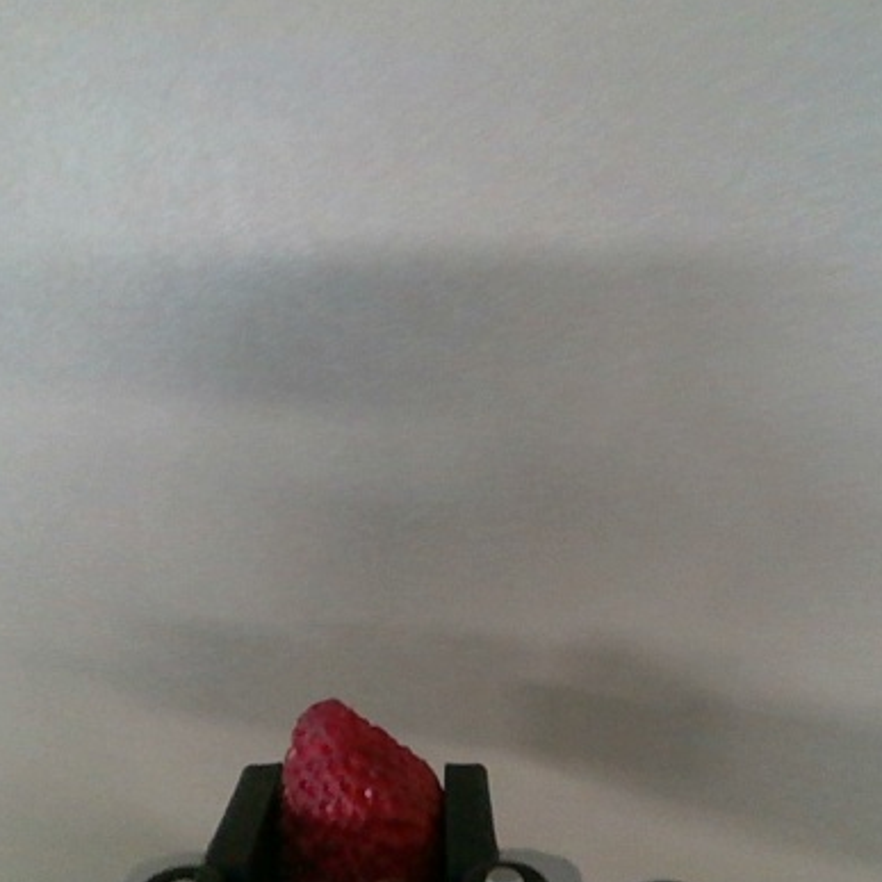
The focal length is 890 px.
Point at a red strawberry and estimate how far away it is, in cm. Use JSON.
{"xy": [358, 796], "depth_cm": 13.6}
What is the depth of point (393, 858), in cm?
13.4
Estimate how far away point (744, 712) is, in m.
0.195
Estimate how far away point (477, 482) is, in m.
0.204
